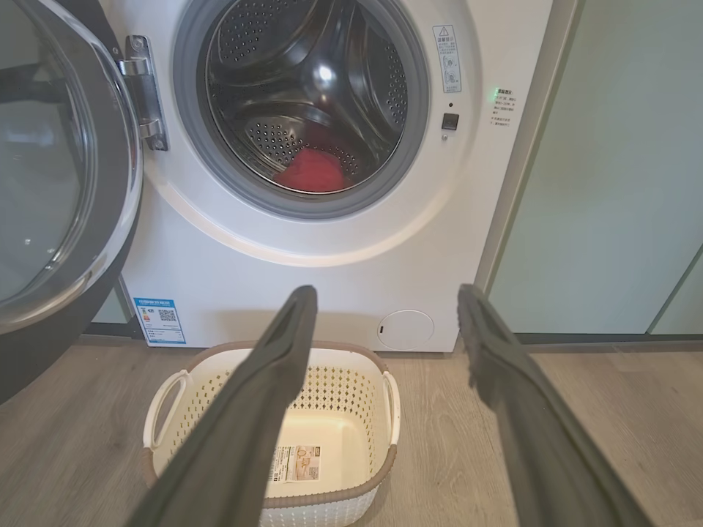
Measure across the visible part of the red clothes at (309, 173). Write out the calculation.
Physical span ≈ 6.6 cm
Opposite edges: (308, 191), (312, 148)
Apparent span = √((312 - 308)² + (191 - 148)²) = 43 px
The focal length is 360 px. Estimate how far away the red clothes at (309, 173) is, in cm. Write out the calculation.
Depth = focal length × physical span / apparent span = 360 × 6.6 / 43 = 55.3 cm
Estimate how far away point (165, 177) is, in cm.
52.2
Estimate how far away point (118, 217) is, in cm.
34.8
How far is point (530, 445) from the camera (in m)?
0.06
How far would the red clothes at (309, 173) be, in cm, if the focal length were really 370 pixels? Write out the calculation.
Depth = focal length × physical span / apparent span = 370 × 6.6 / 43 = 56.8 cm
